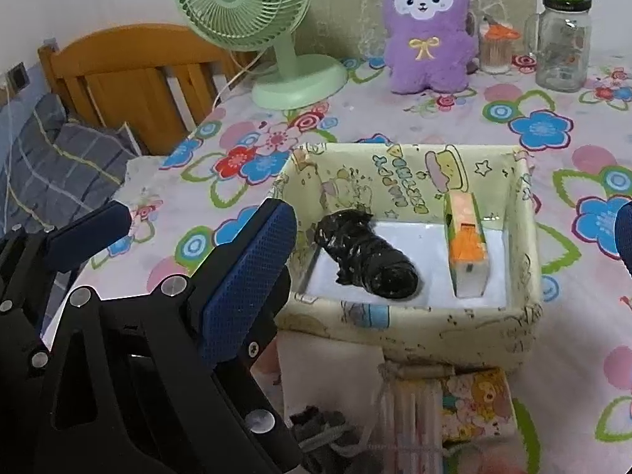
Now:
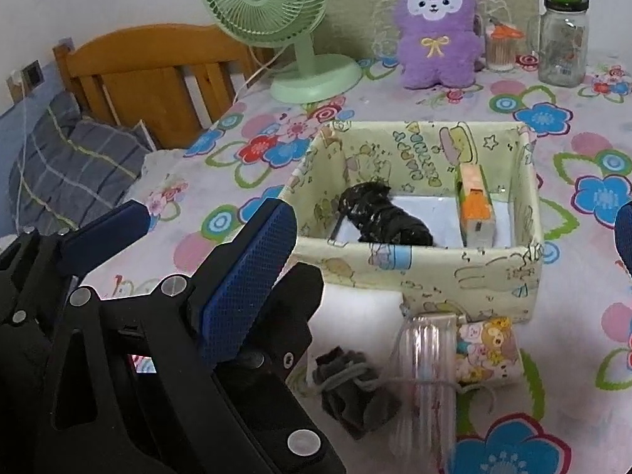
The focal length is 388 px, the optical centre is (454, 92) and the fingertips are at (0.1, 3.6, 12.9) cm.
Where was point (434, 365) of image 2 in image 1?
[418, 430]
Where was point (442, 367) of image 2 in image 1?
[428, 432]
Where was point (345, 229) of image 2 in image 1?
[322, 263]
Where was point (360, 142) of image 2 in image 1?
[337, 166]
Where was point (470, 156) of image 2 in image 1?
[460, 182]
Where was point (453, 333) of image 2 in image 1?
[440, 391]
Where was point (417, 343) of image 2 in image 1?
[398, 406]
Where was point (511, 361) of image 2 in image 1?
[504, 418]
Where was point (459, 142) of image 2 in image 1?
[448, 167]
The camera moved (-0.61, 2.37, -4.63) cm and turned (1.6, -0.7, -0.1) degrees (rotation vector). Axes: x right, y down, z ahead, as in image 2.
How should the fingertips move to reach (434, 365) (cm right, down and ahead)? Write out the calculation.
In image 1: (418, 430)
Lens distortion: too large to triangulate
Depth ≈ 19.1 cm
Right of the camera ≈ -1.2 cm
Down from the camera ≈ 16.4 cm
From the fingertips = (right, down, depth) - fingertips = (-1.2, 16.4, 19.1) - (0.1, 3.6, 12.9) = (-1.3, 12.8, 6.2) cm
Between the fingers? no
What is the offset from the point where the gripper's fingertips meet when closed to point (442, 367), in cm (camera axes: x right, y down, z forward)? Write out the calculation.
In image 1: (428, 432)
Lens distortion: too large to triangulate
Depth ≈ 19.0 cm
Right of the camera ≈ -0.7 cm
Down from the camera ≈ 16.5 cm
From the fingertips = (right, down, depth) - fingertips = (-0.7, 16.5, 19.0) - (0.1, 3.6, 12.9) = (-0.8, 12.9, 6.1) cm
Between the fingers? no
